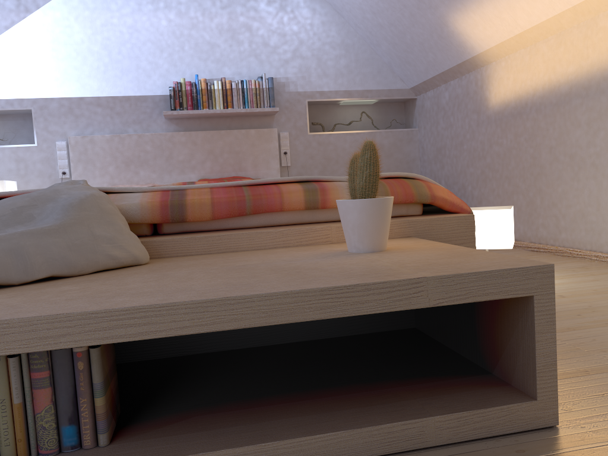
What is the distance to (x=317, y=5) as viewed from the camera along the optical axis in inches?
178

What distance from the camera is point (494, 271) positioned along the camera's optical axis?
3.06 ft

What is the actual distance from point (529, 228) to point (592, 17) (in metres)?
1.24

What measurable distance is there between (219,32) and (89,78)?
1111mm

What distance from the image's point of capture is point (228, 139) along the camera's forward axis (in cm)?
434

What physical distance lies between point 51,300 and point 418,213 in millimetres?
1168

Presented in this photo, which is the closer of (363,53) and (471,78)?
(471,78)

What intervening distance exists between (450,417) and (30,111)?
435 centimetres

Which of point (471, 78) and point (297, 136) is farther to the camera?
point (297, 136)

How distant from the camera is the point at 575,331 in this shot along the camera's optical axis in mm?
1554

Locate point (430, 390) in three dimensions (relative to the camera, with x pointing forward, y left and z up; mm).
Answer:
(1042, -251, -321)

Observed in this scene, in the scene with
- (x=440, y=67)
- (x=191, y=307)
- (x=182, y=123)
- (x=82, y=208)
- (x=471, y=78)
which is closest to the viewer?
(x=191, y=307)

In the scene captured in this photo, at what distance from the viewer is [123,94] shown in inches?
167

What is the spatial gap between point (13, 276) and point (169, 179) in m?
3.25

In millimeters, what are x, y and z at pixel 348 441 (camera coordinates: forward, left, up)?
(894, -75, -363)

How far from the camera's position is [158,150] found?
4.23 metres

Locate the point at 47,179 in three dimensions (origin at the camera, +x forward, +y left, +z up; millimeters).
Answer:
(4171, 2034, 383)

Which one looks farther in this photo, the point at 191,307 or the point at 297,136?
the point at 297,136

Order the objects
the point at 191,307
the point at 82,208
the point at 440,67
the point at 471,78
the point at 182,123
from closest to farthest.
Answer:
1. the point at 191,307
2. the point at 82,208
3. the point at 471,78
4. the point at 440,67
5. the point at 182,123

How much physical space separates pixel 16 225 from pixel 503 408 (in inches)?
43.6

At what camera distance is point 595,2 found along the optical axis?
256 cm

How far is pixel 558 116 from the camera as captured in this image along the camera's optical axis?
295 centimetres

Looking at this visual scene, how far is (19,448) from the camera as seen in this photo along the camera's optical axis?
34.0 inches
